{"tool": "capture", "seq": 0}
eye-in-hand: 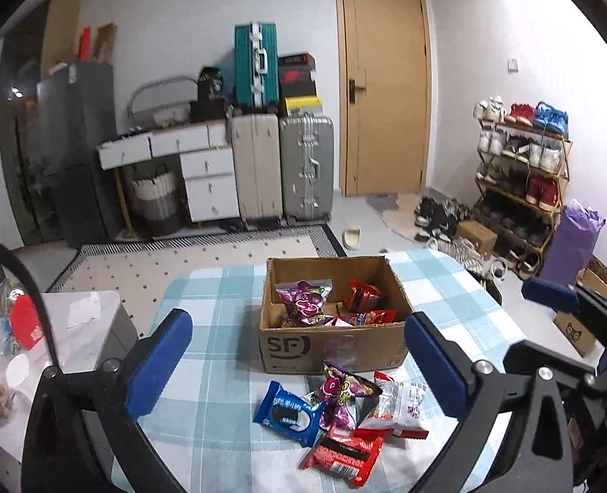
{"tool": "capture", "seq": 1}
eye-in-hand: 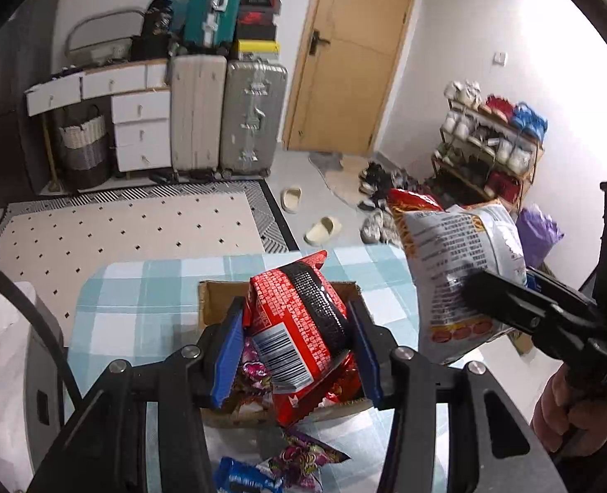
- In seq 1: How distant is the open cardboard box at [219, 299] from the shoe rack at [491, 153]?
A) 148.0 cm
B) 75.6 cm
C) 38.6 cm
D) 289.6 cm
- A
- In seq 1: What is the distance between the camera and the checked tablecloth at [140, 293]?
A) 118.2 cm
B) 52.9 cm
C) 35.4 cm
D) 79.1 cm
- C
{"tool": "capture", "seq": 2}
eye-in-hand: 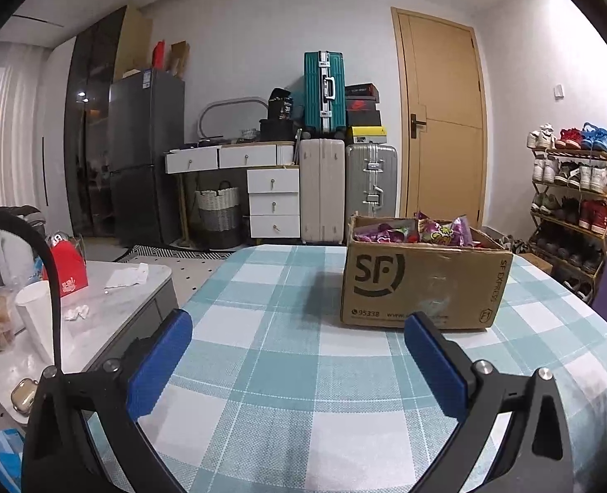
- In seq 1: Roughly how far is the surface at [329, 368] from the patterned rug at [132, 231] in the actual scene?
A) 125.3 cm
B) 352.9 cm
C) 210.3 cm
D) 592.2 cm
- A
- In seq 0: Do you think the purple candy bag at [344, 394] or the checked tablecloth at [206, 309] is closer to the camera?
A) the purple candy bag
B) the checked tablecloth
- A
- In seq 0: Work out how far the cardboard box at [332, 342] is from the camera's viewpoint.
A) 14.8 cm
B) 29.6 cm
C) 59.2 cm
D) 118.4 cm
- B
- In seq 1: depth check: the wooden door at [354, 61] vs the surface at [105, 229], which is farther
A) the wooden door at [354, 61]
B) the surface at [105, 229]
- A
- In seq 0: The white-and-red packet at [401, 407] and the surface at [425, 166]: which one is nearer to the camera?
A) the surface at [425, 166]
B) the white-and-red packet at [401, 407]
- B
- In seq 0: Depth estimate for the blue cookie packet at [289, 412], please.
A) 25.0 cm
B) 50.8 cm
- A
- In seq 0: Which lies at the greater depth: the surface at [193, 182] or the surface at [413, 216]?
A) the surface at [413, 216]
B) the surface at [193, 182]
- A
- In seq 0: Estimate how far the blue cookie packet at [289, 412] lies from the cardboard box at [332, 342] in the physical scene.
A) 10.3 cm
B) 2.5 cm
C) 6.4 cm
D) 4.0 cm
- A
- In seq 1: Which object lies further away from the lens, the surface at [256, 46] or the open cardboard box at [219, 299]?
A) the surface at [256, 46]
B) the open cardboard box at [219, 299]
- A
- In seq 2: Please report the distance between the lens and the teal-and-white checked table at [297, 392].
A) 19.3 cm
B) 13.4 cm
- A
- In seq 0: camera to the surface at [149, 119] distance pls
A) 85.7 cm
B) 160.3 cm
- B
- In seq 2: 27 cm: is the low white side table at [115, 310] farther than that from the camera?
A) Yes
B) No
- A
